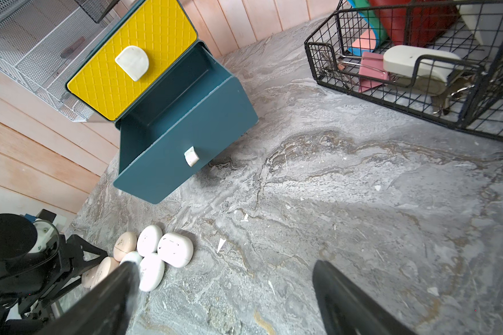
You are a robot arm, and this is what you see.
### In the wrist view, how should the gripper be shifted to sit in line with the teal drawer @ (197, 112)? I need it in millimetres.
Left 34 millimetres, up 41 millimetres

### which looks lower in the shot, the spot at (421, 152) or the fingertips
The fingertips

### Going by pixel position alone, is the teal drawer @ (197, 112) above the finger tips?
Yes

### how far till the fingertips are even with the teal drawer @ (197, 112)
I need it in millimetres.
146 millimetres

